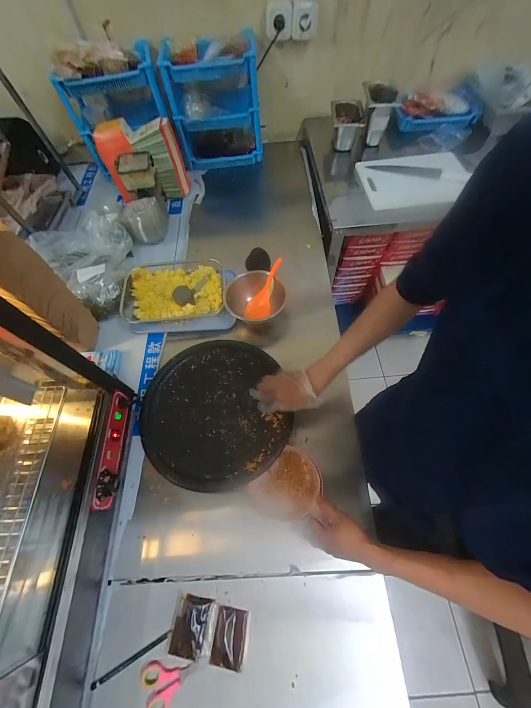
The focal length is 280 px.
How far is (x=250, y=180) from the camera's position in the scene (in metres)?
1.212

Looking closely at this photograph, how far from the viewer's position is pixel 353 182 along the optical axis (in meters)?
1.104

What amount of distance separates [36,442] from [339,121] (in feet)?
4.398

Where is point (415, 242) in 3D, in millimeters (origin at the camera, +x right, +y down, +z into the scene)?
(644, -477, 1206)

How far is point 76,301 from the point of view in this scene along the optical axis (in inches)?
28.02

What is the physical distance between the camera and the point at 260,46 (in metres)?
0.961

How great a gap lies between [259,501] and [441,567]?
318mm

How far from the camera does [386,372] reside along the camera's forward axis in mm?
1539

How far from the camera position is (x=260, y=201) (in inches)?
52.64

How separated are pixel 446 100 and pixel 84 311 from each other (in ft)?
5.067

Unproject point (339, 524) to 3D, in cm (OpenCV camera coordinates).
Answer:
(13.6, 31.1, 51.4)

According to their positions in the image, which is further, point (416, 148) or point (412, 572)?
point (416, 148)

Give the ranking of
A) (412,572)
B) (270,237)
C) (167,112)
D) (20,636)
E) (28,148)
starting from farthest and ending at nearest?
(270,237), (28,148), (167,112), (20,636), (412,572)

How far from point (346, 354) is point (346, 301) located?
109.8 centimetres

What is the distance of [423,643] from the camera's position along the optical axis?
114.2 centimetres

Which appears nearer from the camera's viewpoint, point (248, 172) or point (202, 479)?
point (202, 479)

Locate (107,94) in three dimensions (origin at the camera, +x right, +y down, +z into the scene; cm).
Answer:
(-54.9, -90.5, 98.1)

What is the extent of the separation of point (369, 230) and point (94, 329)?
2.962 ft

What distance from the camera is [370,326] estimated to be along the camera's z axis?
19.74 inches

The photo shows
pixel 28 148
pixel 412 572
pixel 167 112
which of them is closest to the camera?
pixel 412 572

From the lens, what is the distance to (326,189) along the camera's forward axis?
112.5cm

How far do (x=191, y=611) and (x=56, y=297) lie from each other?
0.698 m
